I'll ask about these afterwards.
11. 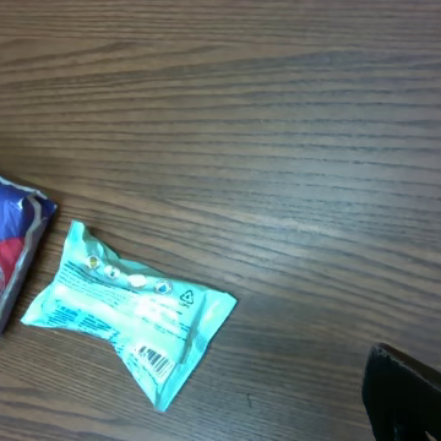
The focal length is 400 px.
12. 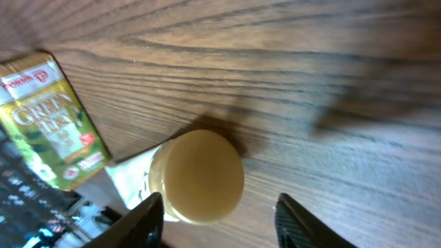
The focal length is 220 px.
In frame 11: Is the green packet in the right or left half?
left
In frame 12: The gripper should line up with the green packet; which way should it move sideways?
left
